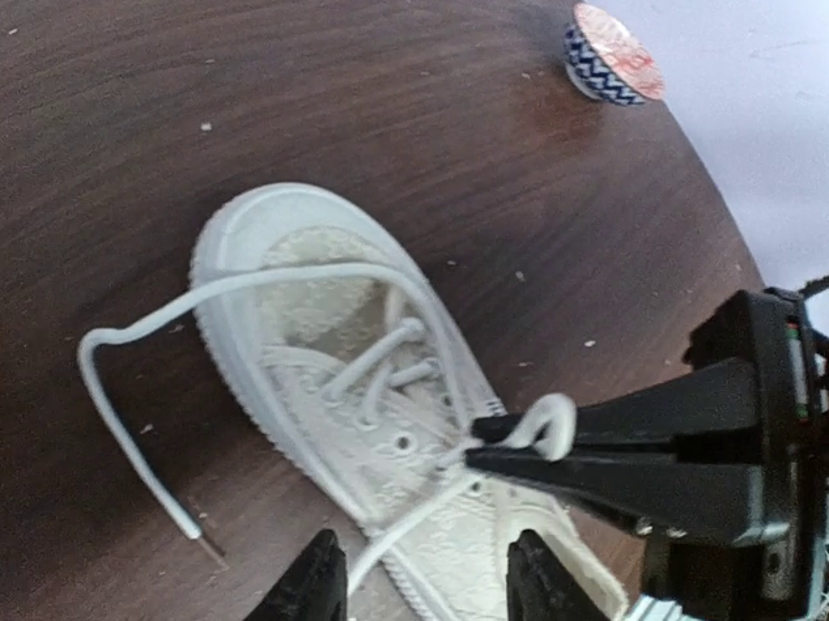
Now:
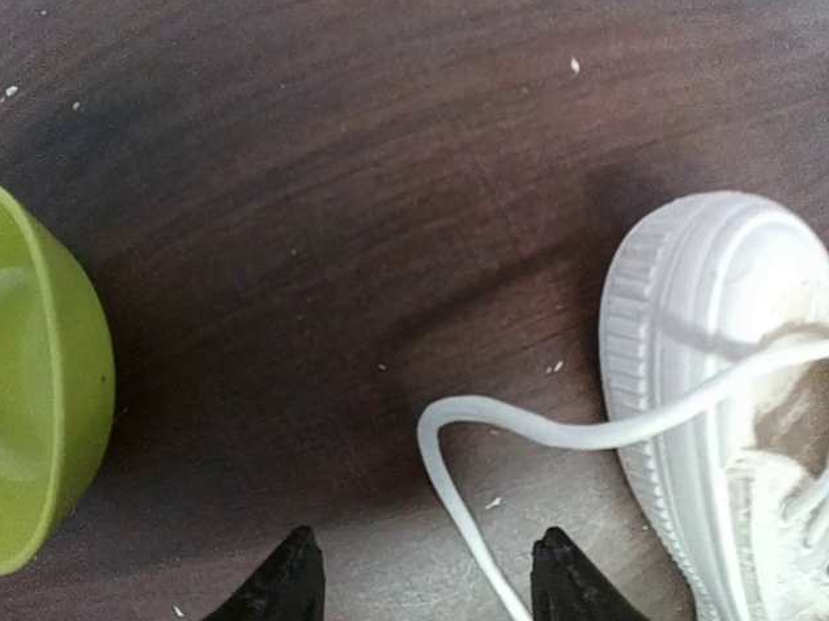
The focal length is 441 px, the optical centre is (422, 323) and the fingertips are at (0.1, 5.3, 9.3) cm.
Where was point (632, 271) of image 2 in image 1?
[195, 248]
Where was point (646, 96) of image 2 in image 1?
[263, 136]
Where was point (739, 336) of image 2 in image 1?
[241, 267]
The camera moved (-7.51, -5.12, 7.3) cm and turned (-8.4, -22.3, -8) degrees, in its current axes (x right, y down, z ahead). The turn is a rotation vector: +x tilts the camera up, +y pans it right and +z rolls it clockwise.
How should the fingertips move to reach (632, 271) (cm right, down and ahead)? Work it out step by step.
Same point in image 1: (195, 248)
Lens distortion: too large to triangulate
Depth ≈ 10.6 cm
Right of the camera ≈ 5.5 cm
Down from the camera ≈ -1.4 cm
Offset = (right, down, depth) - fingertips = (5.5, -1.4, 10.6) - (0.1, 5.3, 9.3) = (5.4, -6.7, 1.3) cm
If I closed now, would that point be between the fingertips? no
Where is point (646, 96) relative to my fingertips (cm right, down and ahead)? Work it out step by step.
Same point in image 1: (263, 136)
Lens distortion: too large to triangulate
Depth ≈ 14.3 cm
Right of the camera ≈ 8.8 cm
Down from the camera ≈ -9.0 cm
Offset = (right, down, depth) - fingertips = (8.8, -9.0, 14.3) - (0.1, 5.3, 9.3) = (8.7, -14.3, 5.0) cm
If I closed now, would that point be between the fingertips? no
